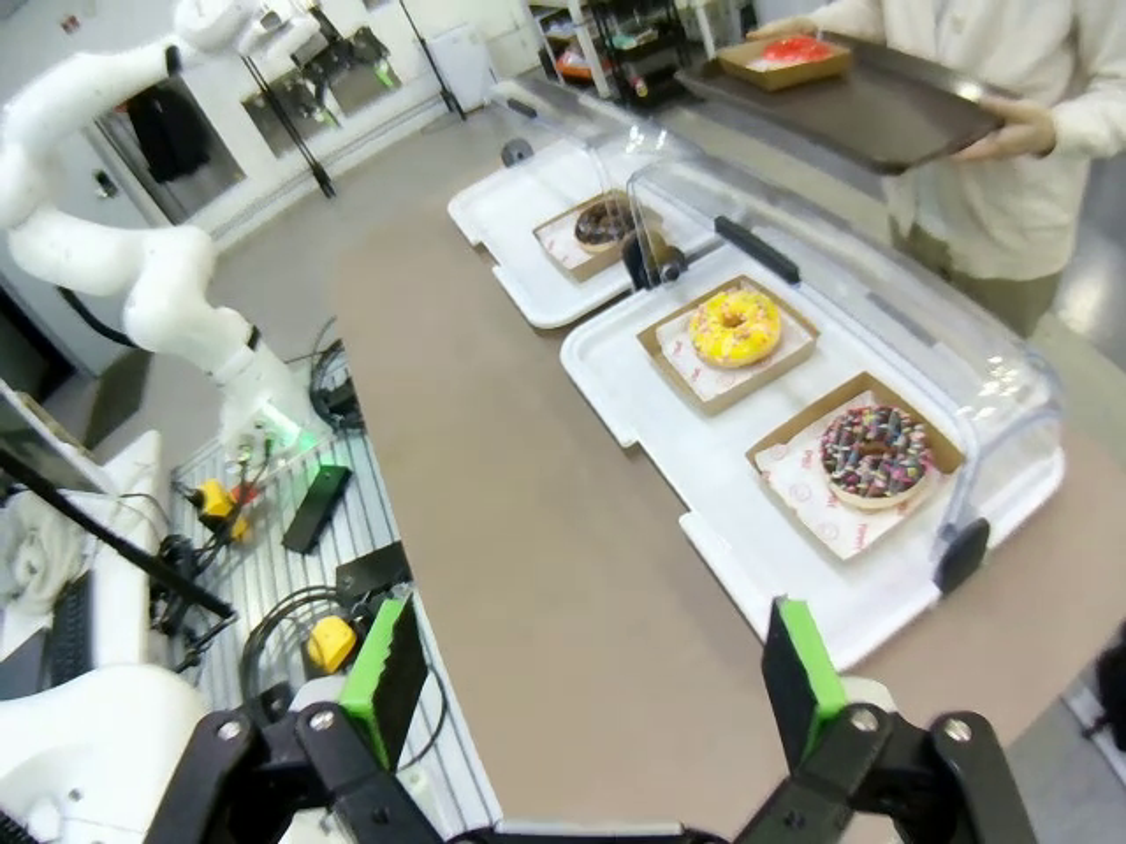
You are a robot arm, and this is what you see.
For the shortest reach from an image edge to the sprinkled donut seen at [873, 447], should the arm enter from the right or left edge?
right
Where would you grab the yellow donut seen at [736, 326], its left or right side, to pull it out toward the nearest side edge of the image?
right
